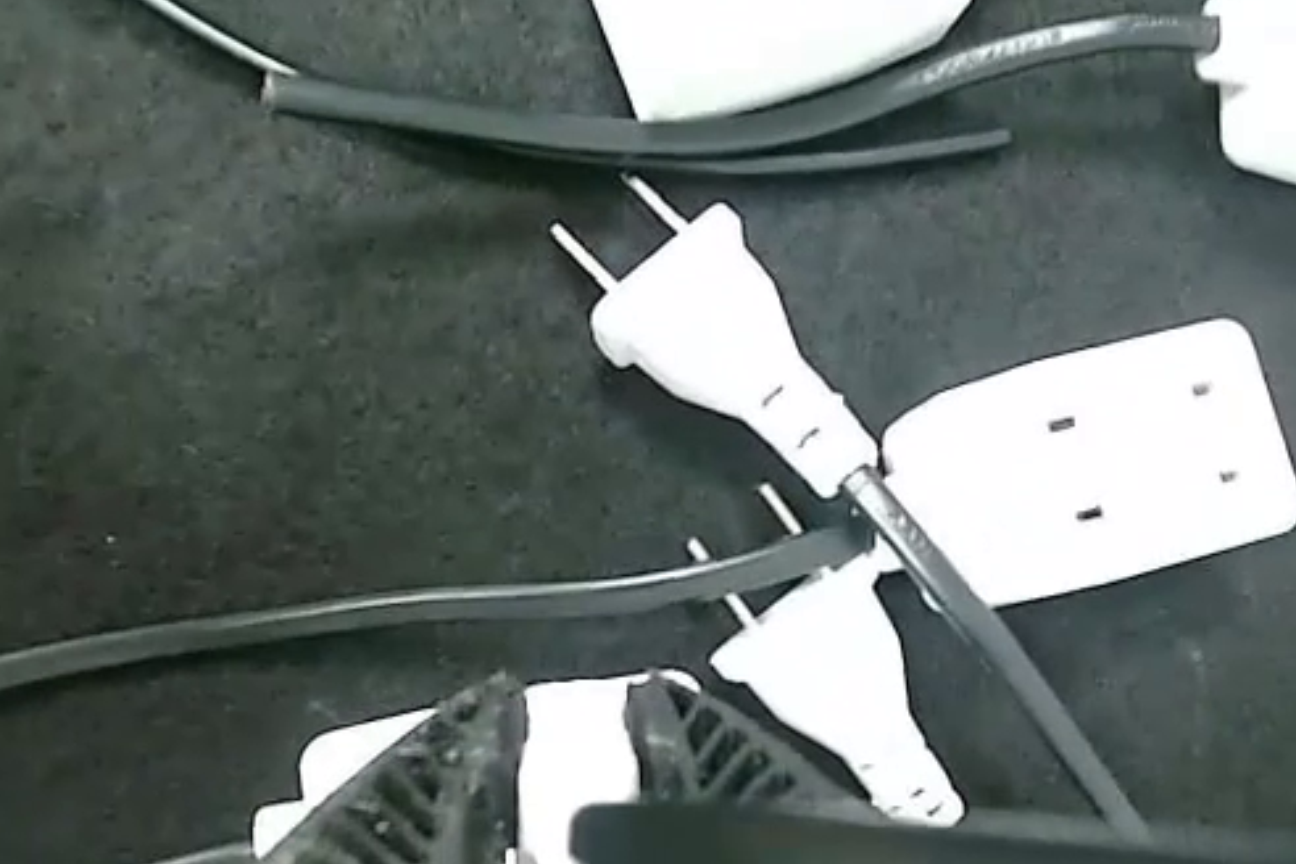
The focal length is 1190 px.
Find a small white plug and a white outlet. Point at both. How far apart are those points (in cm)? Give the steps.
Small white plug: at (694, 317), depth ≈ 15.0 cm
White outlet: at (1115, 462), depth ≈ 15.5 cm
Difference across the image ≈ 5.7 cm
Depth difference = 15.5 - 15.0 = 0.5 cm
Straight-line distance = √(difference across the image² + depth difference²) = √(5.7² + 0.5²) = 5.7 cm
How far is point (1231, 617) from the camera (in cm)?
17.4
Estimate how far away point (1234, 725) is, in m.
0.173
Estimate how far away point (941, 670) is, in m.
0.166
